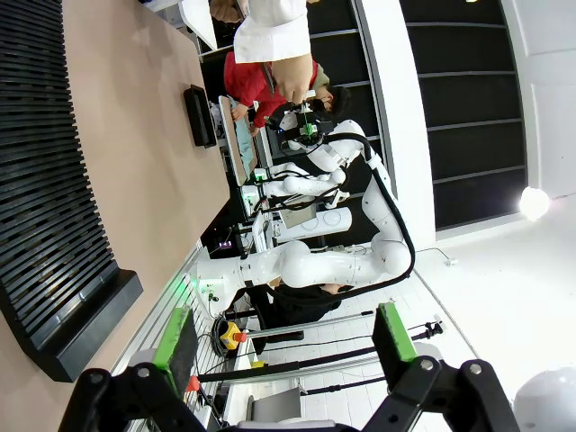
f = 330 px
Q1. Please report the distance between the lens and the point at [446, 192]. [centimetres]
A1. 499.5 centimetres

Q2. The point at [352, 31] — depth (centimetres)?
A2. 414.6 centimetres

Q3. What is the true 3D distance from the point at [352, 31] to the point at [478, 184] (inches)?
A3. 128.3 inches

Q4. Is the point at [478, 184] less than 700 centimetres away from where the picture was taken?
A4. Yes

